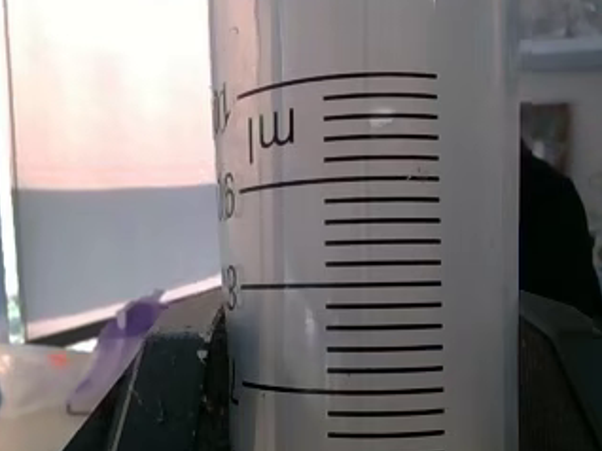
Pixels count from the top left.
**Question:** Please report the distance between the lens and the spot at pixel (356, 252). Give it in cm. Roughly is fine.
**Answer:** 8 centimeters

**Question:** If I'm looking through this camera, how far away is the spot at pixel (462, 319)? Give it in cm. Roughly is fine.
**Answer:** 8 centimeters

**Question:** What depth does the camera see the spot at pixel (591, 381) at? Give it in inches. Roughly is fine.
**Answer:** 3 inches

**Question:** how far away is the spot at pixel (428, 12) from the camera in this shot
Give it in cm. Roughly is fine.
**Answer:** 8 centimeters

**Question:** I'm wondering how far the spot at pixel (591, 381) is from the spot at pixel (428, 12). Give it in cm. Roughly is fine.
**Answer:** 4 centimeters

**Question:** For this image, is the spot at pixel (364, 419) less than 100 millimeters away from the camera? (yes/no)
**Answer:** yes

